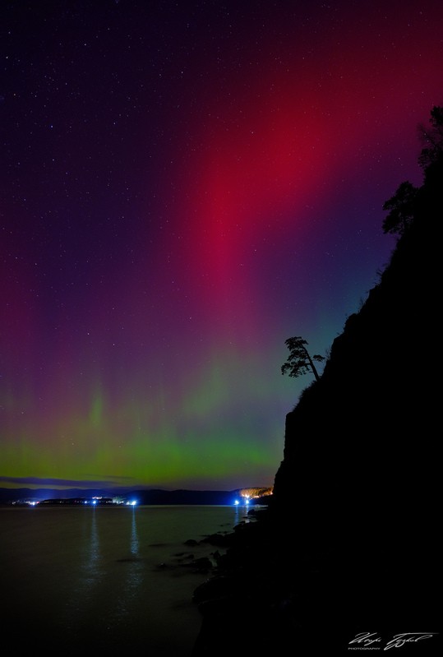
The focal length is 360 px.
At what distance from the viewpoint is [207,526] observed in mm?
69625

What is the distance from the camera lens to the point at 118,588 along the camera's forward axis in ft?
77.5

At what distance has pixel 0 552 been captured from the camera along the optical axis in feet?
136

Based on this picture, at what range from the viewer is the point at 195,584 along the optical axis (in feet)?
74.1

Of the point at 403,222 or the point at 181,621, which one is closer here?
the point at 181,621

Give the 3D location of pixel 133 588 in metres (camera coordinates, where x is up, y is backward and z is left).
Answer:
(-16.79, -23.28, 5.68)

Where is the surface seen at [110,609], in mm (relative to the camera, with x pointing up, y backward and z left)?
(-14996, -19219, 5920)

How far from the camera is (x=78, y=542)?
50.0 meters

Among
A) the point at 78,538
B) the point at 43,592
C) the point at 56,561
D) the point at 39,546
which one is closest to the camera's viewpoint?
the point at 43,592

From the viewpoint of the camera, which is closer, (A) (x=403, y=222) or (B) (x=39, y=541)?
(A) (x=403, y=222)

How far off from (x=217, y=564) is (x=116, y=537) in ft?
112

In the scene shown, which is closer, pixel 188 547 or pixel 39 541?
pixel 188 547

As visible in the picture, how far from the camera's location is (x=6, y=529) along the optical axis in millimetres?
69062

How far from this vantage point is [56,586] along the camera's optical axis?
24.8 meters

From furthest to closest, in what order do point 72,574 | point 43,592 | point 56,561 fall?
point 56,561, point 72,574, point 43,592

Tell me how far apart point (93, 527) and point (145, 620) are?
226ft

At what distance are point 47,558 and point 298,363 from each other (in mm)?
32596

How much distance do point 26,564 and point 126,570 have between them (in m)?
11.6

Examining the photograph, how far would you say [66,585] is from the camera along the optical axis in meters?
24.9

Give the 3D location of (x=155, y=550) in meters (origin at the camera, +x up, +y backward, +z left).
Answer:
(-24.33, -39.50, 7.21)

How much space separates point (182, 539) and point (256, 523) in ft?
45.1

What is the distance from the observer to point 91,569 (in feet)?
99.9

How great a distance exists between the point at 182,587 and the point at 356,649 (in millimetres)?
18098
